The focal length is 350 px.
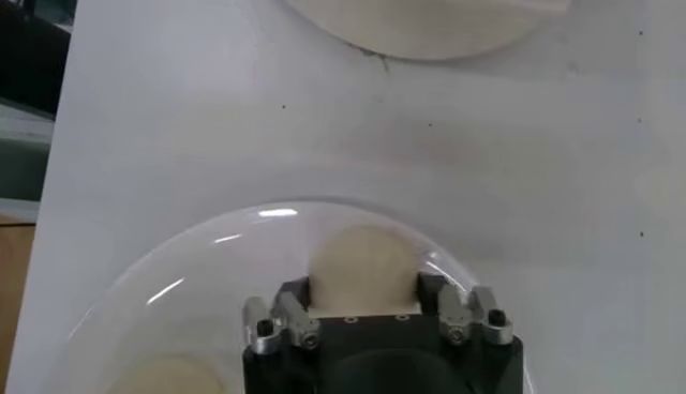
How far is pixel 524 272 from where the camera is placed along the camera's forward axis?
0.271 meters

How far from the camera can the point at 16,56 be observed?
576 millimetres

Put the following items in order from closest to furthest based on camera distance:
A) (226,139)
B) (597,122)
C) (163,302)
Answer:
(163,302) → (226,139) → (597,122)

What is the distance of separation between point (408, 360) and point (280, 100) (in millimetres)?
202

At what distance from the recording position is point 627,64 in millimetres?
300

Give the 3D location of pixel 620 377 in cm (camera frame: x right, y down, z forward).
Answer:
(21.3, 13.5, 27.2)

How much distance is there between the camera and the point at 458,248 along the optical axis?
0.266 metres

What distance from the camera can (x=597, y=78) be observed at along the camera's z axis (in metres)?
0.295

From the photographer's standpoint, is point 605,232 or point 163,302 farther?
point 605,232

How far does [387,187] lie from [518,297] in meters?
0.131

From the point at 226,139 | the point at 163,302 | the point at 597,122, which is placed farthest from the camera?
the point at 597,122

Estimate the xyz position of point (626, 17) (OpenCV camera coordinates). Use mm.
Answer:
(243, -161, 302)

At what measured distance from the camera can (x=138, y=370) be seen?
0.753ft

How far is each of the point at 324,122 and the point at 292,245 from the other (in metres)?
0.095

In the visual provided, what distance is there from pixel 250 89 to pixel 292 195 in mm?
85

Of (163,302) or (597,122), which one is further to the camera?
(597,122)

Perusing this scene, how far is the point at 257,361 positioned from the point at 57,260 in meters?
0.189

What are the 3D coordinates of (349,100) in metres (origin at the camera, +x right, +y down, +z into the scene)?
(0.003, -0.079, 0.269)

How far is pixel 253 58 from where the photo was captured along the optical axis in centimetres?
26.5

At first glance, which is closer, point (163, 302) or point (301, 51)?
point (163, 302)

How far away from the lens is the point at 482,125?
27.9cm

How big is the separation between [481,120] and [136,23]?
0.273 metres

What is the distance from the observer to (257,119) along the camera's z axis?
260mm
